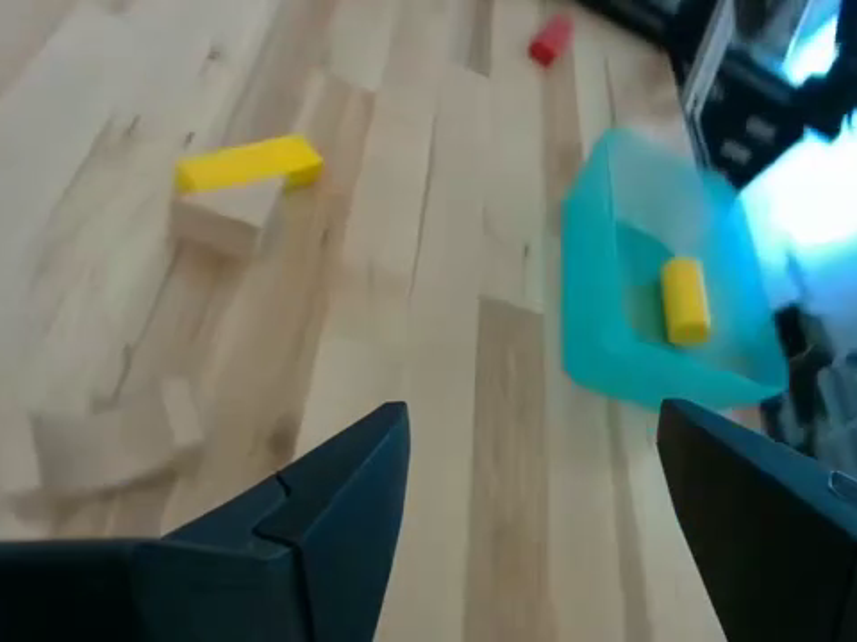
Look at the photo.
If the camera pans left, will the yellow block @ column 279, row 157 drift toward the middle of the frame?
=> yes
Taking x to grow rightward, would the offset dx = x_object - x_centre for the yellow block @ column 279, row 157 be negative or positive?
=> negative
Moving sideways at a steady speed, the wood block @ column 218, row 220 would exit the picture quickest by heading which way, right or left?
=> left
